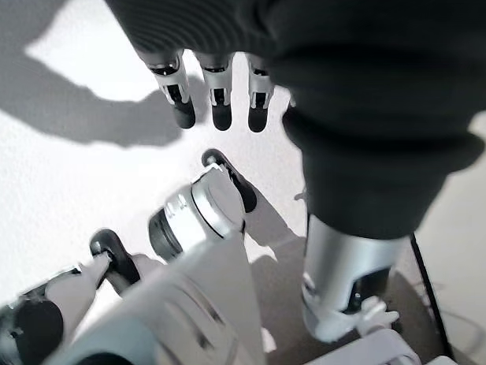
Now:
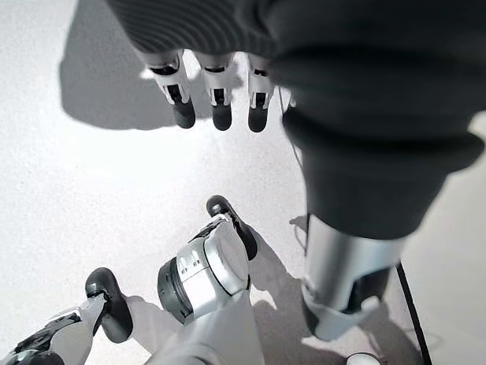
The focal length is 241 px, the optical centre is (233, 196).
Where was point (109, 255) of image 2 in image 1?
[110, 215]
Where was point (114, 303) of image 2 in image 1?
[120, 261]
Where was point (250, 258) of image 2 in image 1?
[247, 210]
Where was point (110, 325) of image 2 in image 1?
[118, 281]
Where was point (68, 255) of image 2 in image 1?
[68, 219]
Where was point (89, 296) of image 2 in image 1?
[93, 254]
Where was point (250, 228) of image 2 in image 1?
[250, 184]
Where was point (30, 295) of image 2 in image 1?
[36, 259]
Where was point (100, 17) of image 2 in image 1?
out of view
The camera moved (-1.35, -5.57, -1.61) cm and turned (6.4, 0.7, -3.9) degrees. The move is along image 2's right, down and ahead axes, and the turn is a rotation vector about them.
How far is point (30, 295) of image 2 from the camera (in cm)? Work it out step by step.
Match in image 1: (36, 259)
Lens distortion: too large to triangulate
Estimated depth ≈ 67.5 cm
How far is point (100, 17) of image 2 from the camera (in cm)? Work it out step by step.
Match in image 1: out of view, so can't triangulate
Estimated depth ≈ 70.8 cm
